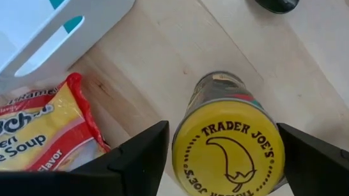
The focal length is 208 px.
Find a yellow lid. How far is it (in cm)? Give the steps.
Position in the image: (228, 151)
Endpoints: (172, 154), (284, 154)
Span in pixels = 284 - 172 = 112 px
Actual span ≈ 4.5 cm
Distance from the camera = focal length × actual span / span in pixels = 208 × 4.5 / 112 = 8.4 cm
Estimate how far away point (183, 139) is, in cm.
8.3
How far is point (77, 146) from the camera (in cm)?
17.7
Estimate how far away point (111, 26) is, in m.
0.174
